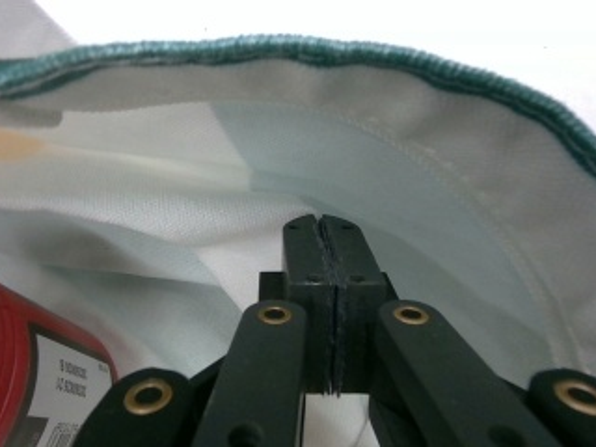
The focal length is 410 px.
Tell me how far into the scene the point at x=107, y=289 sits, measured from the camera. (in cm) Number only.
16
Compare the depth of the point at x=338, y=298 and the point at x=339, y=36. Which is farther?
point at x=339, y=36
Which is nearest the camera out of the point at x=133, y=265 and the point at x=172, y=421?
point at x=172, y=421
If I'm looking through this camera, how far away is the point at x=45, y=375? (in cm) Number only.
10
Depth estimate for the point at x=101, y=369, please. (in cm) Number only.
13
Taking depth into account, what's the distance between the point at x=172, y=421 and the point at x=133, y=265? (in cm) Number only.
12
